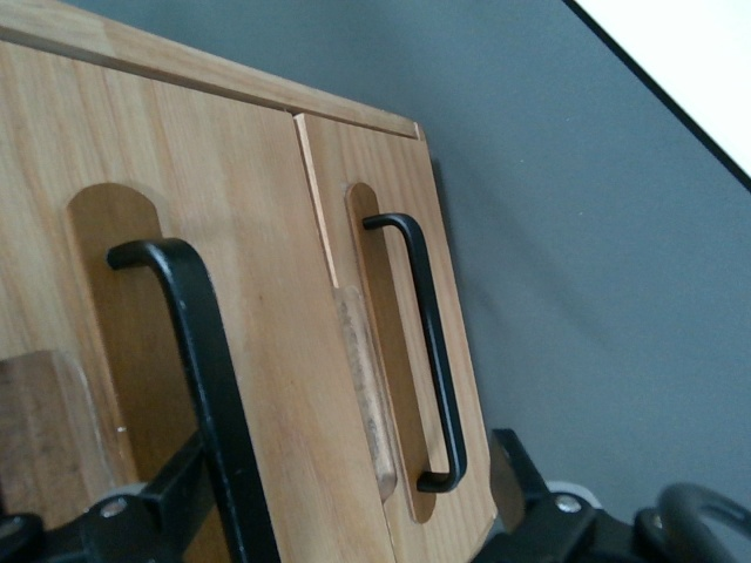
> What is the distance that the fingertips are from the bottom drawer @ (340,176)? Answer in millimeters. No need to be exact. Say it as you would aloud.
One hundred fifty-six millimetres.
